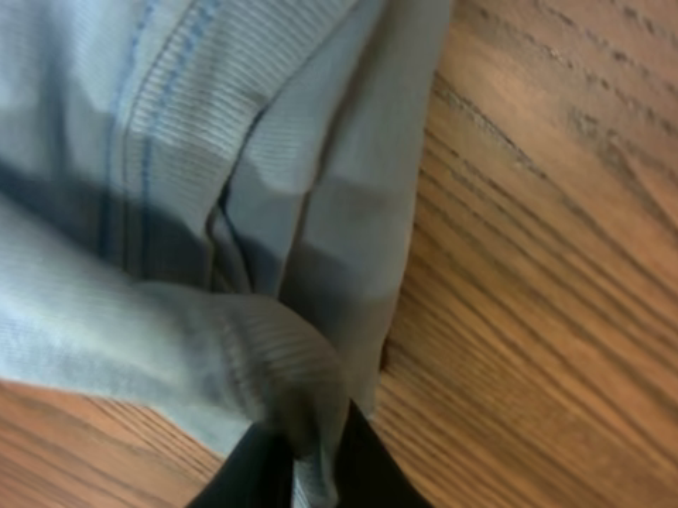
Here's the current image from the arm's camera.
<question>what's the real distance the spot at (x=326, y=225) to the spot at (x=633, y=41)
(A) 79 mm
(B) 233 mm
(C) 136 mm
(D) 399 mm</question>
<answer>(A) 79 mm</answer>
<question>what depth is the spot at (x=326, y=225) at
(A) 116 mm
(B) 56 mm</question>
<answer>(A) 116 mm</answer>
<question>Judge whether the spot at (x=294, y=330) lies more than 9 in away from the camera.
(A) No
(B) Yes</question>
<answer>(A) No</answer>
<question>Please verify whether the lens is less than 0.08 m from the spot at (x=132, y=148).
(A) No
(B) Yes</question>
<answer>(A) No</answer>
